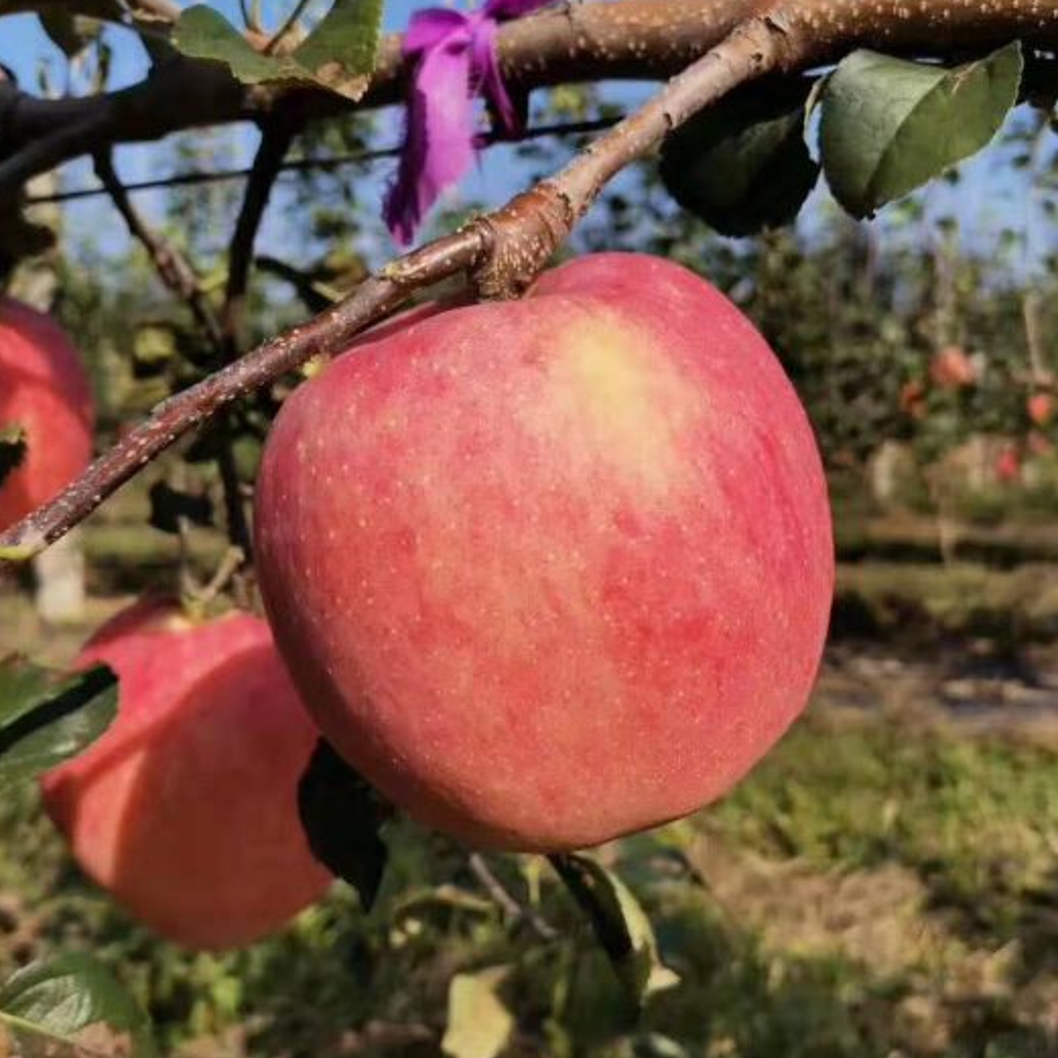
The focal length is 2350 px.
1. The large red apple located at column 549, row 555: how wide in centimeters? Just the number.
8.5
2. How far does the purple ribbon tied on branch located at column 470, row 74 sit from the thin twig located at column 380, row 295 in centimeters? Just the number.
10.7
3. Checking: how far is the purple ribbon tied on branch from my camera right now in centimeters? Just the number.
40.8
